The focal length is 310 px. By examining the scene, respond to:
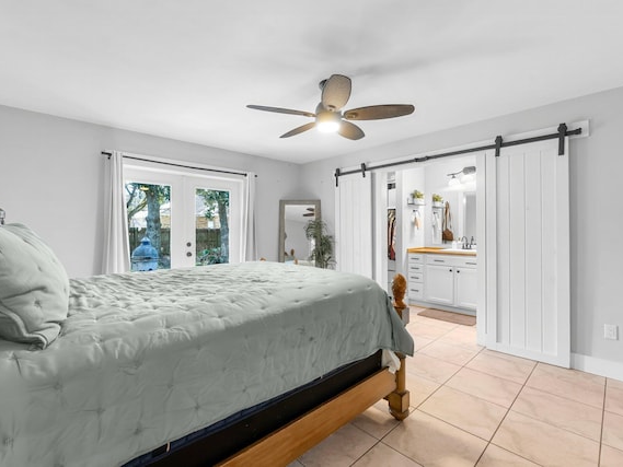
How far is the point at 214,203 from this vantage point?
4.52m

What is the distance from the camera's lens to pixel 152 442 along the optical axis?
102cm

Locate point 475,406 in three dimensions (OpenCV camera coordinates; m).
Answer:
(1.17, 1.24, 2.25)

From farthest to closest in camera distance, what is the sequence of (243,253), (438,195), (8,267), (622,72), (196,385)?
(438,195)
(243,253)
(622,72)
(196,385)
(8,267)

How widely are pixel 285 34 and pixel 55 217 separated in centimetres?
290

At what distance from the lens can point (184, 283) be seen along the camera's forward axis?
6.25 feet

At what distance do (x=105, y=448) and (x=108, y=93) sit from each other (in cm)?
272

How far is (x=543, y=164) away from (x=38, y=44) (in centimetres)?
408

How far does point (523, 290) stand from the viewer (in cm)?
312

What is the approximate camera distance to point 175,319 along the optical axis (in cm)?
120

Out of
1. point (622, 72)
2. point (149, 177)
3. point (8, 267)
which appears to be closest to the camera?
point (8, 267)

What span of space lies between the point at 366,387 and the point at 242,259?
303cm

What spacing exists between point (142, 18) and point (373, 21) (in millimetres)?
1280

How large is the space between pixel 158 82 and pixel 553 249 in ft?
12.3

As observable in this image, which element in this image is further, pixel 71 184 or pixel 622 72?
pixel 71 184

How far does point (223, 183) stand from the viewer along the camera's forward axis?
4579 millimetres

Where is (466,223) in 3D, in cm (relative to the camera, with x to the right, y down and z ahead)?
(268, -17, 544)

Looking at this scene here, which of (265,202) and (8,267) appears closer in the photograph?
(8,267)

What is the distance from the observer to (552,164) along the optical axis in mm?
2944

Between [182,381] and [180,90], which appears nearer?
[182,381]

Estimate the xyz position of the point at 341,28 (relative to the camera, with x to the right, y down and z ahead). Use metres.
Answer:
(0.17, -1.18, 1.80)

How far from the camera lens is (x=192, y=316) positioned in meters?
1.25

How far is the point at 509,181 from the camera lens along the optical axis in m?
3.18
